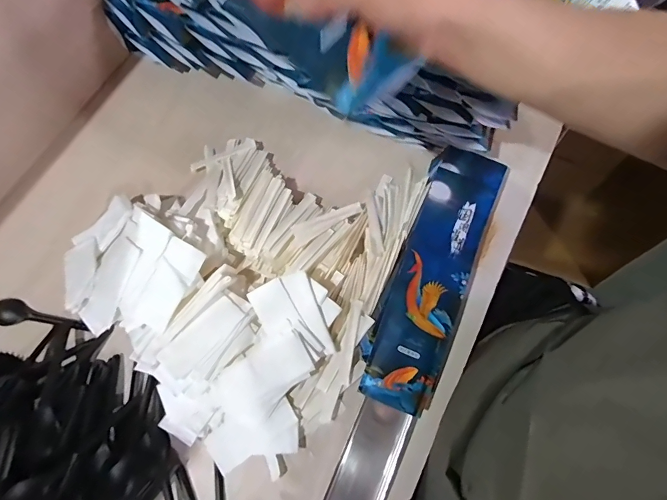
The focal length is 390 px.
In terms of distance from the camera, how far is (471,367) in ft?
1.437

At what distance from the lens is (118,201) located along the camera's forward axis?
0.479 m

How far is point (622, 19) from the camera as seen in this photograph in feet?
0.862

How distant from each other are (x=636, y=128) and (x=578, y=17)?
0.091 meters

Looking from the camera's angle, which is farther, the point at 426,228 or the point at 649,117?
the point at 426,228

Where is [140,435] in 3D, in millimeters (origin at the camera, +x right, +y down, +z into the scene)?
(-211, 203, 428)

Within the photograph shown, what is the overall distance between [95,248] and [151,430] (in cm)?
22.8

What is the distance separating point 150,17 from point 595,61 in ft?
1.572

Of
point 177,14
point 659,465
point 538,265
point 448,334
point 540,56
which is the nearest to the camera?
point 659,465

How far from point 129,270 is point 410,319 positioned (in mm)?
315

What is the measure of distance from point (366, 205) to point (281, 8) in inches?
9.79

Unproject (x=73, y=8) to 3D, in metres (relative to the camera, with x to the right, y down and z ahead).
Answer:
(-0.321, -0.298, 0.483)

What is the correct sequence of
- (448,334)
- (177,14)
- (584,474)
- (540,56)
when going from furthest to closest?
(177,14)
(448,334)
(540,56)
(584,474)

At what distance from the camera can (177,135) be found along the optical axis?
0.563 meters

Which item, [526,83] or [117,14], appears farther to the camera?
[117,14]

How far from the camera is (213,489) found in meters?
0.408

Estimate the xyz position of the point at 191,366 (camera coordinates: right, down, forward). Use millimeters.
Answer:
(-146, 120, 403)

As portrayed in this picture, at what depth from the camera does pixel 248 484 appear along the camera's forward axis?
1.346 ft

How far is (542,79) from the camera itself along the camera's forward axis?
0.911ft

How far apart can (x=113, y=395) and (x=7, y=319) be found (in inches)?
6.77

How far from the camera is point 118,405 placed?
43.3 centimetres

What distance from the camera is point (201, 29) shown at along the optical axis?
1.606 feet

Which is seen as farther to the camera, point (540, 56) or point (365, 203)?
point (365, 203)
